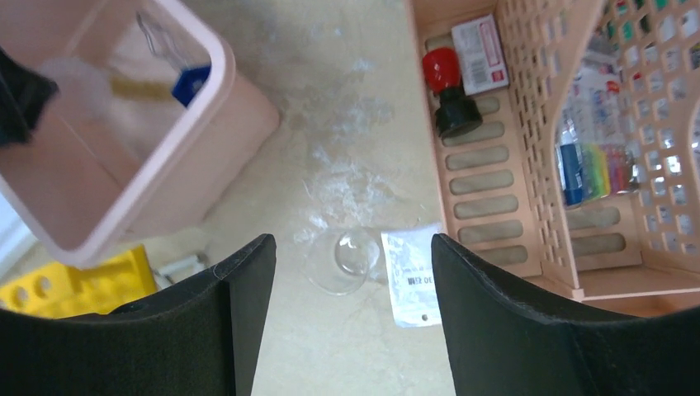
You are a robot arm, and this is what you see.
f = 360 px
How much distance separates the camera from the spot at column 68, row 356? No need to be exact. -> Roughly 47mm.
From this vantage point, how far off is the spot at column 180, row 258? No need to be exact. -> Roughly 416mm.
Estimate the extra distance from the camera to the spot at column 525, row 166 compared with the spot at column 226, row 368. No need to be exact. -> Roughly 228mm.
